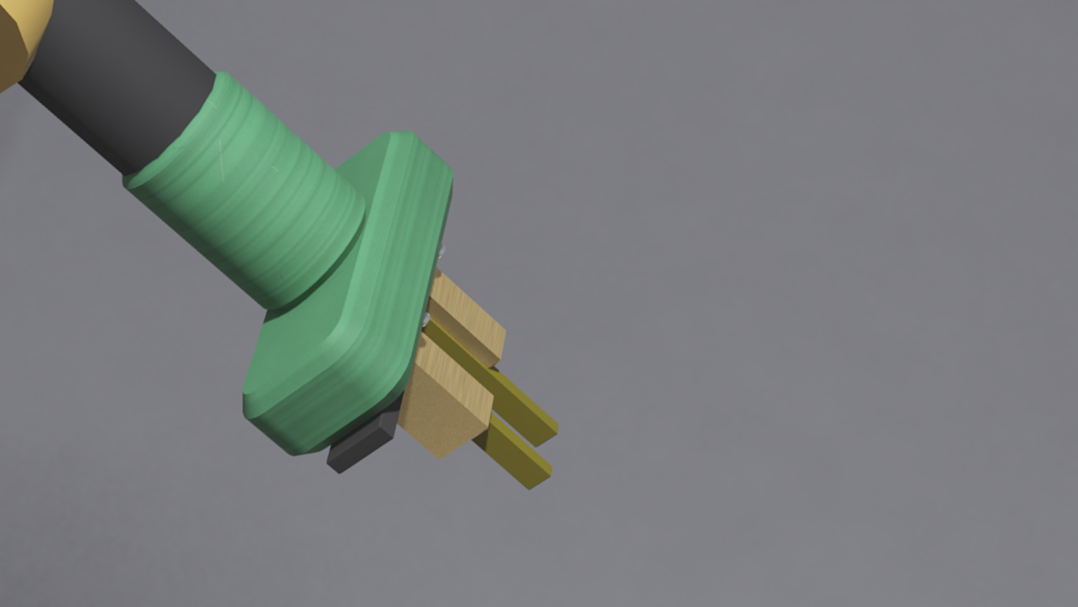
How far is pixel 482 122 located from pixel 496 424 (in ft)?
5.530

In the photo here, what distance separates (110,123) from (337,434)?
108mm

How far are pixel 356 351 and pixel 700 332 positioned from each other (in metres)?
1.629

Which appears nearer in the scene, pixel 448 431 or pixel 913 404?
pixel 448 431

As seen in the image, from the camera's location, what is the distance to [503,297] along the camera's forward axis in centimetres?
230.2

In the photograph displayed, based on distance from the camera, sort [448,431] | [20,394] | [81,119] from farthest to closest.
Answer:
[20,394] → [448,431] → [81,119]

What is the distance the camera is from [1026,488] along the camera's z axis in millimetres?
2240

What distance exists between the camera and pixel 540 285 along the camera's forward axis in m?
2.315

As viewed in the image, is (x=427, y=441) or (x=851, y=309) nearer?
(x=427, y=441)

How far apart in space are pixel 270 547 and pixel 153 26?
145.4cm

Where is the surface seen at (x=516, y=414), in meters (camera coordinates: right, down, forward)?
(-0.007, 0.034, 0.776)

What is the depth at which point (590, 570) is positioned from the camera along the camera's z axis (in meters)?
2.139

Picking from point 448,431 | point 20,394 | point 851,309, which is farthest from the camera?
point 851,309

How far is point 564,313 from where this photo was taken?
229.9 cm

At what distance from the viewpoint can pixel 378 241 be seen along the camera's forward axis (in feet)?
2.361

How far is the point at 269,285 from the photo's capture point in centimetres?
71.7

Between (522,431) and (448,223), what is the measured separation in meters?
1.574

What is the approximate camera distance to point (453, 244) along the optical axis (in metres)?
2.332

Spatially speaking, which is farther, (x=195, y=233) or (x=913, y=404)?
(x=913, y=404)

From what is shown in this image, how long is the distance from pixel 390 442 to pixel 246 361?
0.153 metres

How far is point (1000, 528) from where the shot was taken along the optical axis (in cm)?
221.2

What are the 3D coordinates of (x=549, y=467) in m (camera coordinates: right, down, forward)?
(0.003, 0.051, 0.764)

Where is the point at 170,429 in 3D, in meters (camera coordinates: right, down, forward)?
(-0.323, 0.110, 2.176)
